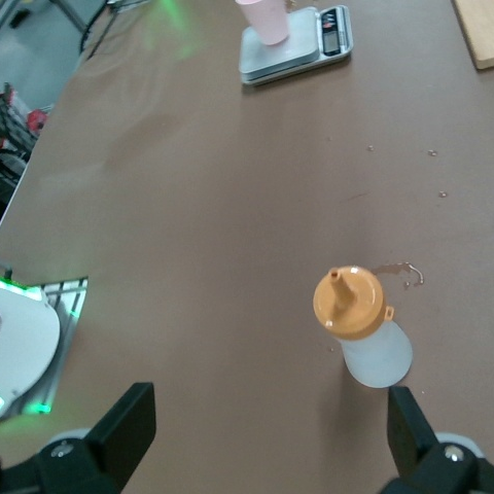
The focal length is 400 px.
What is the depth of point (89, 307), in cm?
58.3
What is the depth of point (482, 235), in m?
0.45
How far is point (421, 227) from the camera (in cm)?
47.9
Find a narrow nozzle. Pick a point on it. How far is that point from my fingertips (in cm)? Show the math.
Where the fingertips would meet: at (274, 393), depth ≈ 16.4 cm
Narrow nozzle: at (345, 297), depth ≈ 28.7 cm
Forward = object depth − fingertip depth = 28.7 − 16.4 = 12.3 cm
Right of the fingertips ≈ 4.3 cm
Down from the fingertips ≈ -2.4 cm
Total distance = √(forward² + right² + down²) = √(12.3² + 4.3² + (-2.4)²) = 13.2 cm
